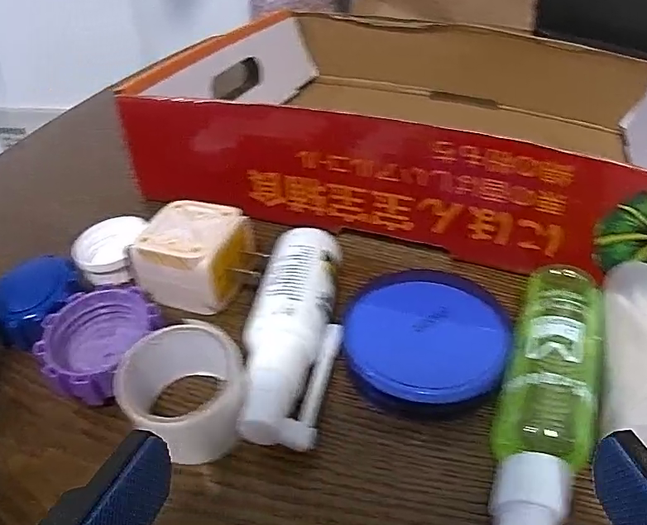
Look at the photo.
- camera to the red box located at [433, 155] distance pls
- Around 21 cm.
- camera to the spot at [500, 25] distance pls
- Around 45 cm.
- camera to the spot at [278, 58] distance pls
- Around 40 cm.
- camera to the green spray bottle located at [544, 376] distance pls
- Around 15 cm.
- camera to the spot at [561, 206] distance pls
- Around 20 cm.
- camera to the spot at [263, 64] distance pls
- Around 38 cm.
